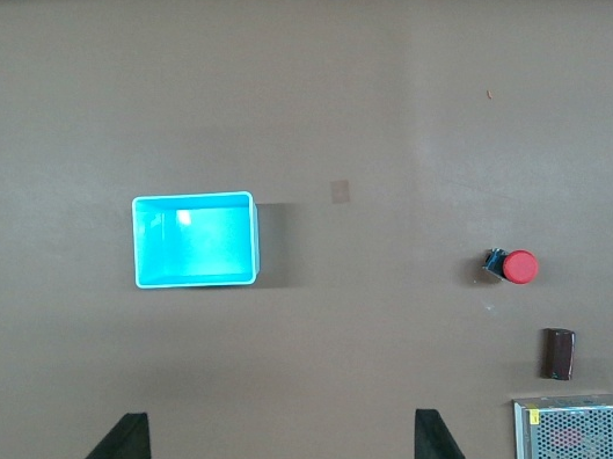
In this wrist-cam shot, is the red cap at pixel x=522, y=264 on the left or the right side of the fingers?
Right
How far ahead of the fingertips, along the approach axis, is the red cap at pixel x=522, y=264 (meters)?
0.341 meters
